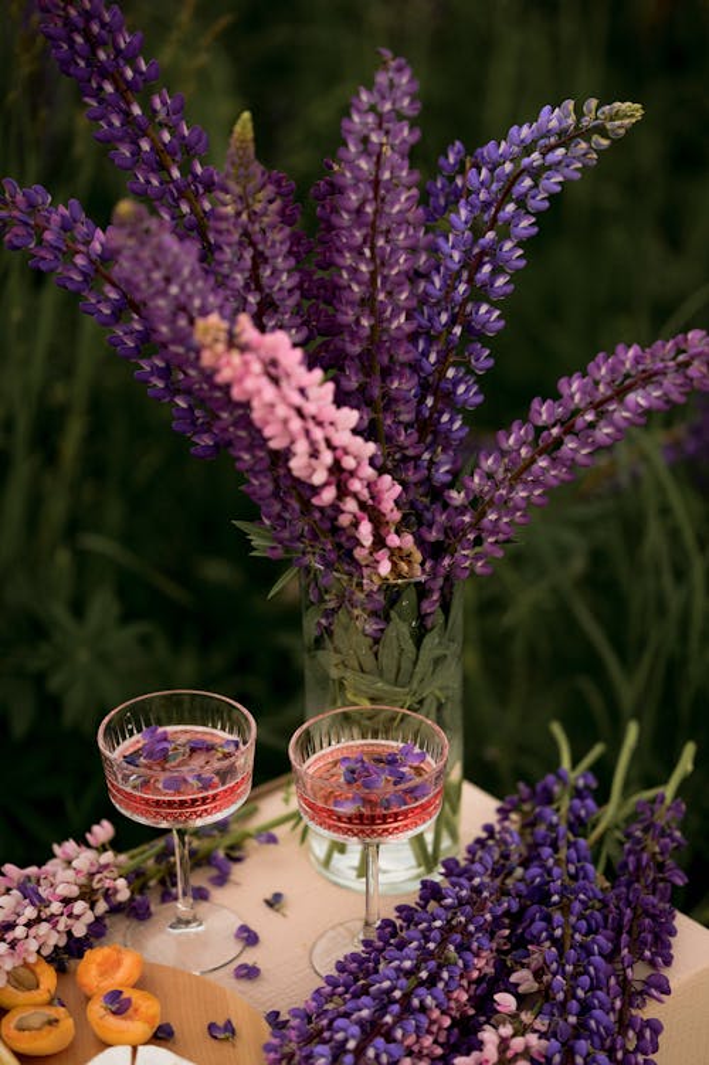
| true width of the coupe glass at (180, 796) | 8 cm |
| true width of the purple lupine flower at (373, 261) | 6 cm |
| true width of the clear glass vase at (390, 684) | 10 cm |
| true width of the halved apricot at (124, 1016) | 4 cm |
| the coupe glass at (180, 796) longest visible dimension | 18 cm |
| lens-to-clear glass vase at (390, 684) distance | 122 cm |
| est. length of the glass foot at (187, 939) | 8 cm |
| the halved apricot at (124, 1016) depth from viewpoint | 114 cm |
